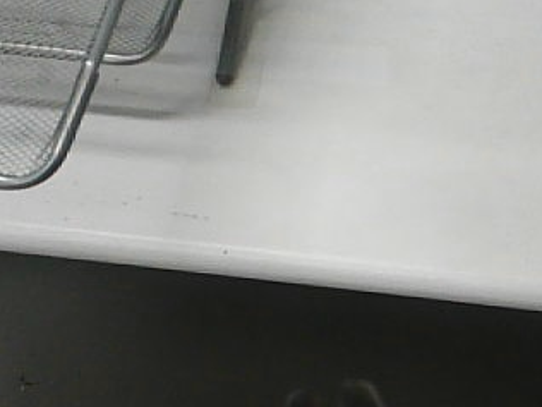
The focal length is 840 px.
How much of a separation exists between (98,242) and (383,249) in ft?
0.501

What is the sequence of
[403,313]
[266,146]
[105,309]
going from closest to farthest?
[266,146] < [403,313] < [105,309]

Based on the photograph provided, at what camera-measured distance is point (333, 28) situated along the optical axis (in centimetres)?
52.4

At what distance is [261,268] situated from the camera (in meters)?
0.446

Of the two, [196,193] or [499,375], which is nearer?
[196,193]

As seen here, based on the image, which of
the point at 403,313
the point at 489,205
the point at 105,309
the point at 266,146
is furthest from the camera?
the point at 105,309

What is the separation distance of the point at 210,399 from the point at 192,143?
2.551ft

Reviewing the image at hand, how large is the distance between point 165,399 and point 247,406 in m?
0.118

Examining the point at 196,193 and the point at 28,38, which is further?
the point at 28,38

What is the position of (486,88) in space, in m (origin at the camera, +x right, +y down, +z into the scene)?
(0.126, -0.067, 0.490)

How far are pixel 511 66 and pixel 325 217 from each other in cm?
15.1

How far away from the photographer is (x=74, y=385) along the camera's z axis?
48.46 inches

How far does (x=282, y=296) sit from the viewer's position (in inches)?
44.21

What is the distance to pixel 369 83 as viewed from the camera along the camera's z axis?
49.9 cm

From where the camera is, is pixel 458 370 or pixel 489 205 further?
pixel 458 370

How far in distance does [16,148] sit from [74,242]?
73 millimetres

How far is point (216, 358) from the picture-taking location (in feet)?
4.038

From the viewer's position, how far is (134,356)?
48.92 inches

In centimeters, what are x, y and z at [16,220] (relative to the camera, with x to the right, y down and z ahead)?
(-13.8, 0.9, 46.9)

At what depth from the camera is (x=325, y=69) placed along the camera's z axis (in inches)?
19.96

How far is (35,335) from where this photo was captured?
1274mm

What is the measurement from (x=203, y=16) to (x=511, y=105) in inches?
7.81

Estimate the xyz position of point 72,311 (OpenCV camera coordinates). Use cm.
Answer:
(-29.3, 16.1, 127.3)
